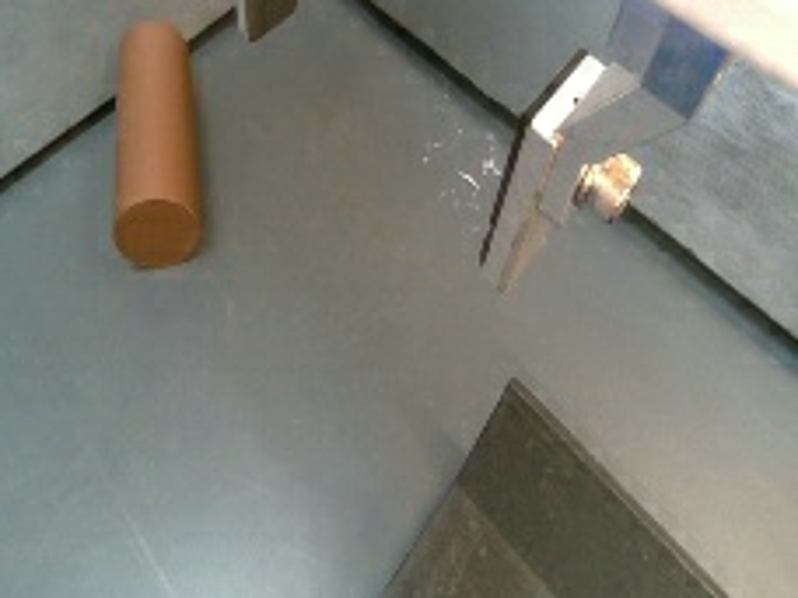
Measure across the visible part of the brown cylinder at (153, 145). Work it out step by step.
Actual size ≈ 3.7 cm
Opposite edges: (117, 145), (194, 145)
Size in pixels = 194 - 117 = 77 px
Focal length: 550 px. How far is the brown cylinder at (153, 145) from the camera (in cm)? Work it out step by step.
Depth = focal length · actual size / size in pixels = 550 · 3.7 / 77 = 26.4 cm
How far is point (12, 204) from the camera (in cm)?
29.6
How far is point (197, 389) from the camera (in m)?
0.248
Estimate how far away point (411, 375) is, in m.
0.251
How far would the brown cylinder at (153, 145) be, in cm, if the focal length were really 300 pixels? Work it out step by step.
Depth = focal length · actual size / size in pixels = 300 · 3.7 / 77 = 14.4 cm
